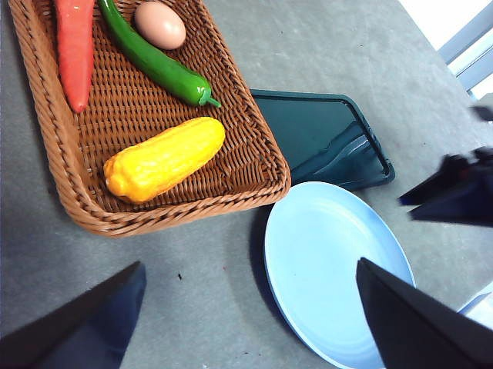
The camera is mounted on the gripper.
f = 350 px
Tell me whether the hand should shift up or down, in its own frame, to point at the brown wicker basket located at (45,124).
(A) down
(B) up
(B)
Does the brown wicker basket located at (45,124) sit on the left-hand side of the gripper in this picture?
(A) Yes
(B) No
(A)
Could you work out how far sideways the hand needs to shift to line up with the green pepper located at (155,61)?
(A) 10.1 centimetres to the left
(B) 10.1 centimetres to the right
(A)
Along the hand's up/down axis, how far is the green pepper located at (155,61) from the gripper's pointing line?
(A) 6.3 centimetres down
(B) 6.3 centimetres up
(B)
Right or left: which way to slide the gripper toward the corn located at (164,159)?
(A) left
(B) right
(A)
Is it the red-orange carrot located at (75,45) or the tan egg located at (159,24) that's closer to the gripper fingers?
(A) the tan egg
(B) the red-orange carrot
(B)
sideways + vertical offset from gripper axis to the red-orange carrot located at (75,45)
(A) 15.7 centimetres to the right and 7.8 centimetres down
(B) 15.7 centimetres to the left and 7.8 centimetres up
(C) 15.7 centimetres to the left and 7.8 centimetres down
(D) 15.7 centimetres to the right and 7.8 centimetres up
(B)
